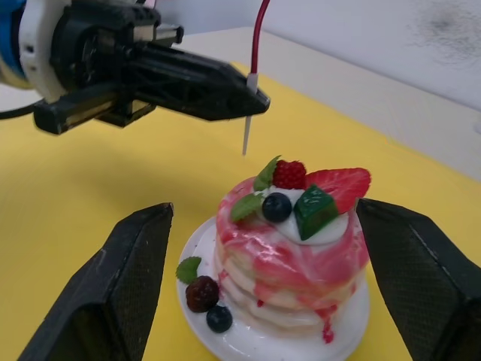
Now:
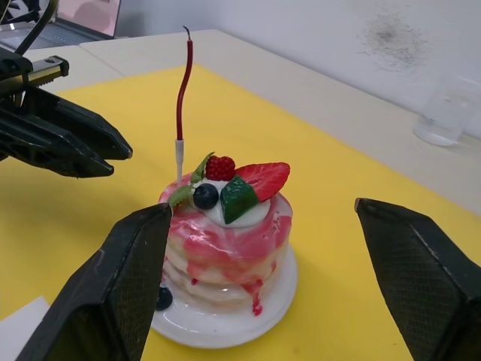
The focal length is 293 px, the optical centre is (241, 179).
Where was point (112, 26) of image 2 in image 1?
hidden
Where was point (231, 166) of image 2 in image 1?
[302, 172]
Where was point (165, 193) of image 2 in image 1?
[226, 202]
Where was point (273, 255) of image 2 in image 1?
[355, 277]
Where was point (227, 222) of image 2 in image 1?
[303, 238]
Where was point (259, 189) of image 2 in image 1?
[337, 200]
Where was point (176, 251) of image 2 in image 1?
[243, 270]
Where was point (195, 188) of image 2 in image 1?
[264, 198]
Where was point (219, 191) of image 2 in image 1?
[293, 202]
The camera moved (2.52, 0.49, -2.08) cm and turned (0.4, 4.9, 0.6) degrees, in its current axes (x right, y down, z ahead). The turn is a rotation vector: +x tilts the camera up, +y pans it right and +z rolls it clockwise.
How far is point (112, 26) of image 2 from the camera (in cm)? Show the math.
In image 1: hidden, so can't triangulate
Depth by eye ≈ 93.8 cm
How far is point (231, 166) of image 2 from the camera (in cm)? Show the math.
In image 1: (302, 172)
Lens distortion: small
Without the rotation = (302, 172) rotated by (-0.4, -4.9, -0.6) degrees = (276, 174)
Parallax in x = 276 - 231 = 45 px
Pixels from centre = 276 - 241 = 35 px
Depth = (focal length × move right - pixels from centre × move ahead) / parallax = (293 × 2.52 - 35 × (-2.08)) / 45 = (738.36 - (-72.8)) / 45 = 811.16 / 45 = 18.0 cm
